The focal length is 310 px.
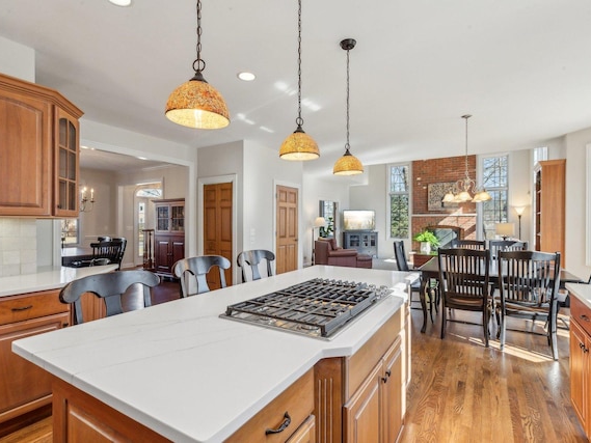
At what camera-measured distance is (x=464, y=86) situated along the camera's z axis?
10.5 feet

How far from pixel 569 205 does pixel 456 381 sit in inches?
163

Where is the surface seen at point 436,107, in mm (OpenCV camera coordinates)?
(1722, -1390, 3798)

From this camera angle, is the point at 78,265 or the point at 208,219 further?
the point at 208,219

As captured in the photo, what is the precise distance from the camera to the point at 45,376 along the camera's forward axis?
2.10m

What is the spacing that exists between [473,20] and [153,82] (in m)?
2.76

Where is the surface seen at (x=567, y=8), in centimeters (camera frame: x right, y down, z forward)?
(179, -140, 203)

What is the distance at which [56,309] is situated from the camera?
2.18m

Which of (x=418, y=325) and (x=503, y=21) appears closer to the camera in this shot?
(x=503, y=21)

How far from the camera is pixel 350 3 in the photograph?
1.97m

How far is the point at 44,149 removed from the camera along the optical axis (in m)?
2.35

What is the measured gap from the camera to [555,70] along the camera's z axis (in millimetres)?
2880

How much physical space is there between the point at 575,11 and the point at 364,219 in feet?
29.5

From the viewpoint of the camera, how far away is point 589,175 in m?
4.63

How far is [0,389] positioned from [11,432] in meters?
0.32

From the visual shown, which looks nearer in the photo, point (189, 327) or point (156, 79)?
point (189, 327)

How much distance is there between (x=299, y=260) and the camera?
20.7ft

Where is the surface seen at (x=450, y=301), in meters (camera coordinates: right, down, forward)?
(1.69, 0.87, 3.39)

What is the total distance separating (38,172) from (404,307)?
2.70 m

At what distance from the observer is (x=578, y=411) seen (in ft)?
5.99

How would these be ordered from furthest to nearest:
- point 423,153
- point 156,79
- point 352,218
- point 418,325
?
point 352,218, point 423,153, point 418,325, point 156,79

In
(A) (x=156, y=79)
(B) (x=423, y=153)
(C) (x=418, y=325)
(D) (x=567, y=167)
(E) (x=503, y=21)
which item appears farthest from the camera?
(B) (x=423, y=153)

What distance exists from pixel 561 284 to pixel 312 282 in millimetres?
2657
